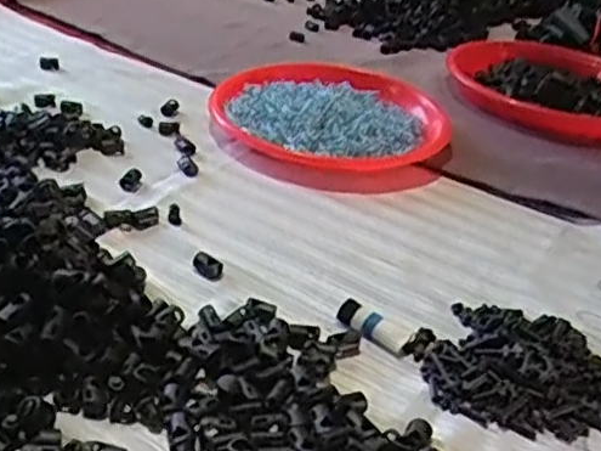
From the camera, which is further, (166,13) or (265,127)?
(166,13)

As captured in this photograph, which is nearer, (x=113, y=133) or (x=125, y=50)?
(x=113, y=133)

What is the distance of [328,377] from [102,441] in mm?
134

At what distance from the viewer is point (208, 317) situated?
1.508 ft

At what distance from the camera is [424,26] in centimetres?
91.9

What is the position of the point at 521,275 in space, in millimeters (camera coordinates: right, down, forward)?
(158, 36, 541)

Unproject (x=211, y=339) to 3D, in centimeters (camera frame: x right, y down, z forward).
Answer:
(-5.1, 6.6, 43.7)

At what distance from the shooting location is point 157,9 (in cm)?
97.1

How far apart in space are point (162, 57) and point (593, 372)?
0.58m

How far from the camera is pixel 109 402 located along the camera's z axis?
15.66 inches

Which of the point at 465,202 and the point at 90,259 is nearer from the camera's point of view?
the point at 90,259

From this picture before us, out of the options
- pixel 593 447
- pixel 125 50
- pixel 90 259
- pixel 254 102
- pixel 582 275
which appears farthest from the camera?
pixel 125 50

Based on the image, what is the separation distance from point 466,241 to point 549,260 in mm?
61

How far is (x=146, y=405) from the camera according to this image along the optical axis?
397 mm

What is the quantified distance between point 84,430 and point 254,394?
0.09m

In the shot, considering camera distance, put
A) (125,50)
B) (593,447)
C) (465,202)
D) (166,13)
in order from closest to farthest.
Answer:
(593,447), (465,202), (125,50), (166,13)

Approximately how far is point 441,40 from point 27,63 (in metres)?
0.48

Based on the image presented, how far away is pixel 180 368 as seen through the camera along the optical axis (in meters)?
0.41

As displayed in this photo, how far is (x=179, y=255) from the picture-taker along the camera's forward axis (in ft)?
1.72

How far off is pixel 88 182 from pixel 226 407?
27.2 centimetres

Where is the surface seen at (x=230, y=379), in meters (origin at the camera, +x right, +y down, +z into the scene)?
(-0.037, 0.081, 0.398)

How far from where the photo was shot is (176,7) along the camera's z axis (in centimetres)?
99.4

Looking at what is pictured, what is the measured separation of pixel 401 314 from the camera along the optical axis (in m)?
0.50
